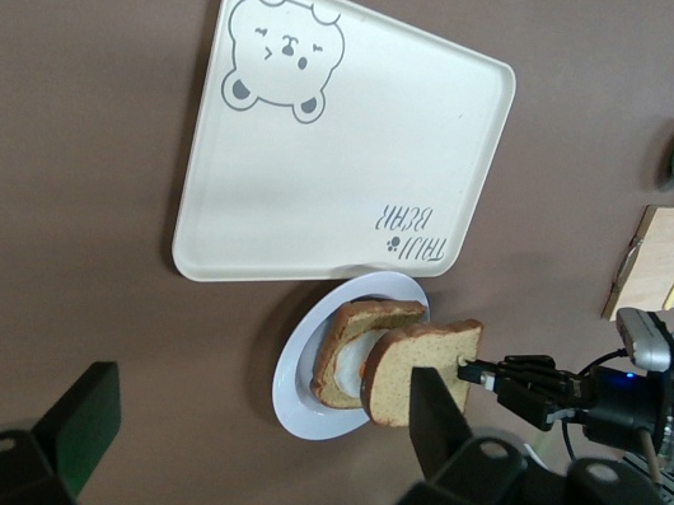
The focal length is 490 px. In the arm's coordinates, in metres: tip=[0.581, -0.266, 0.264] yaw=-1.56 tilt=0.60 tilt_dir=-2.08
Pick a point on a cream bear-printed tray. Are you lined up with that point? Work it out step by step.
Cream bear-printed tray: pixel (350, 126)
Where the gripper would land if lowered straight down: (104, 181)
Offset right in the picture ≈ 0.232 m
Offset up in the picture ≈ 0.013 m
Picture right, in the arm's axes = (cos(yaw), sin(yaw)) = (cos(-1.56), sin(-1.56)) = (0.011, -1.000)
Picture up, in the arm's axes = (-sin(yaw), cos(yaw)) = (1.000, 0.011)
Move = offset right × picture right + offset up × picture up = 0.232 × (0.011, -1.000) + 0.013 × (1.000, 0.011) = (0.016, -0.232) m
Target = tip + move = (0.581, -0.266) + (0.016, -0.232) = (0.597, -0.498) m
Distance to move = √(0.016² + (-0.232)²) = 0.233 m
Lined up (within 0.02 m)? 0.233 ≥ 0.02, so no
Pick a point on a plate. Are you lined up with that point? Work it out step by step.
Plate: pixel (302, 415)
Where the gripper would land if lowered straight down: (104, 181)
Offset right in the picture ≈ 0.161 m
Offset up in the picture ≈ -0.299 m
Picture right, in the arm's axes = (cos(yaw), sin(yaw)) = (cos(-1.56), sin(-1.56)) = (0.011, -1.000)
Picture up, in the arm's axes = (-sin(yaw), cos(yaw)) = (1.000, 0.011)
Move = offset right × picture right + offset up × picture up = 0.161 × (0.011, -1.000) + (-0.299) × (1.000, 0.011) = (-0.297, -0.164) m
Target = tip + move = (0.581, -0.266) + (-0.297, -0.164) = (0.284, -0.430) m
Distance to move = √((-0.297)² + (-0.164)²) = 0.339 m
Lined up (within 0.02 m)? 0.339 ≥ 0.02, so no
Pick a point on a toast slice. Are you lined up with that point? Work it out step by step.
Toast slice: pixel (359, 321)
Where the gripper would land if lowered straight down: (104, 181)
Offset right in the picture ≈ 0.223 m
Offset up in the picture ≈ -0.187 m
Picture right, in the arm's axes = (cos(yaw), sin(yaw)) = (cos(-1.56), sin(-1.56)) = (0.011, -1.000)
Picture up, in the arm's axes = (-sin(yaw), cos(yaw)) = (1.000, 0.011)
Move = offset right × picture right + offset up × picture up = 0.223 × (0.011, -1.000) + (-0.187) × (1.000, 0.011) = (-0.185, -0.225) m
Target = tip + move = (0.581, -0.266) + (-0.185, -0.225) = (0.396, -0.491) m
Distance to move = √((-0.185)² + (-0.225)²) = 0.291 m
Lined up (within 0.02 m)? 0.291 ≥ 0.02, so no
